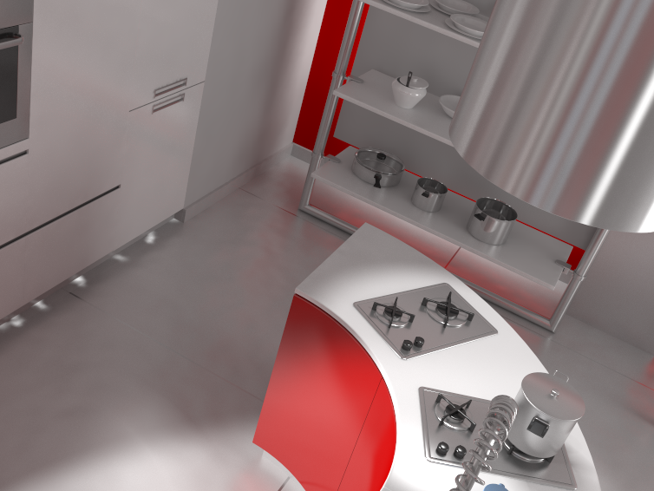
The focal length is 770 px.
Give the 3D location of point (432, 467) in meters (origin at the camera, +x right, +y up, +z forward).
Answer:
(0.29, -0.61, 2.10)

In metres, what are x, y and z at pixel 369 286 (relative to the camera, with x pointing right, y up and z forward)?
(0.15, -0.15, 2.75)

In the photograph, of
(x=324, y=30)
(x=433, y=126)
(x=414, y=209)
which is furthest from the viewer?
(x=324, y=30)

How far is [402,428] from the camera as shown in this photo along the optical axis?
86.6 inches

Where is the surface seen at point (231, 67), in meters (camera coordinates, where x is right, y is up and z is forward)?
(-0.51, 0.95, 4.12)

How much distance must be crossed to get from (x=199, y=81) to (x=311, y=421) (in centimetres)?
192

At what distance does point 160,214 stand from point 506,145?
2666 millimetres

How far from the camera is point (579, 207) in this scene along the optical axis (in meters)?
1.78

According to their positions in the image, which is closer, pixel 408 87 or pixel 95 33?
pixel 95 33

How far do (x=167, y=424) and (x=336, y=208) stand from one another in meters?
2.18

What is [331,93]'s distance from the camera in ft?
14.4

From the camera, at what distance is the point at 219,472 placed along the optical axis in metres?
3.01

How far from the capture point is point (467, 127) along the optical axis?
6.34ft

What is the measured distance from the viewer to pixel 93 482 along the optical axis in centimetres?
283

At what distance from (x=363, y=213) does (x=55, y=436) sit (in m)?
2.59

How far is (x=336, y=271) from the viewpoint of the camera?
9.10 feet

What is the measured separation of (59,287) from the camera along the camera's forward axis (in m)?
3.66

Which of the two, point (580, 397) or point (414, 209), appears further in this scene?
point (414, 209)

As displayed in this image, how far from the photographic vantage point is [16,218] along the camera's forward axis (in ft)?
10.1

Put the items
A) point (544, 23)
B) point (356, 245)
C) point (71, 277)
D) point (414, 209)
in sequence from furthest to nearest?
point (414, 209) → point (71, 277) → point (356, 245) → point (544, 23)

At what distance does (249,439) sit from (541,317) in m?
2.00

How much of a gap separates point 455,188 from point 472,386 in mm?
2386

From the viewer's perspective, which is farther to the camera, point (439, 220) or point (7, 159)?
point (439, 220)
